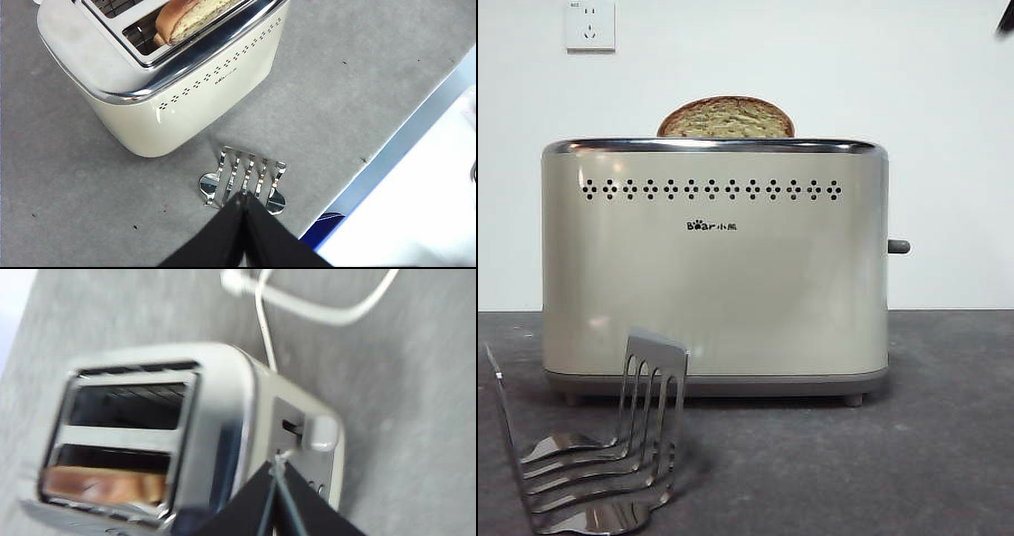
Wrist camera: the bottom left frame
Q: In the approach direction, what's the distance between the fingertips and the button at (320,432) (m)? Roughly is fine. Format: JSON
A: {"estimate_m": 0.13}
Q: So is the button at (320,432) left of the fingers, or right of them? Format: JSON
A: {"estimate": "right"}
